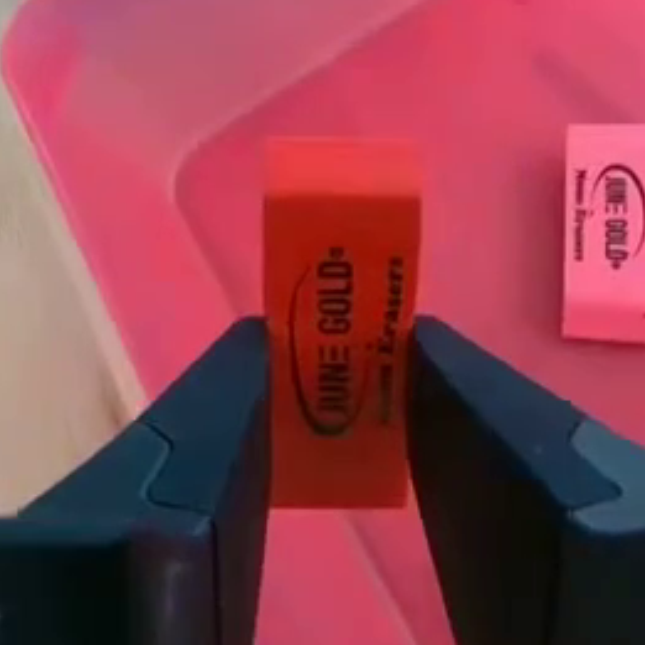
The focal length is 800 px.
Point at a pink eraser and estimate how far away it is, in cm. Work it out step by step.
Location: (614, 270)
Endpoints: (614, 124), (614, 339)
Size in the image = 339 - 124 = 215 px
True size: about 5.0 cm
Depth = focal length * true size / size in the image = 800 * 5.0 / 215 = 18.6 cm
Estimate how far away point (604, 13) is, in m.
0.21
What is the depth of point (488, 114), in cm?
20.6
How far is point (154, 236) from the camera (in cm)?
20.6
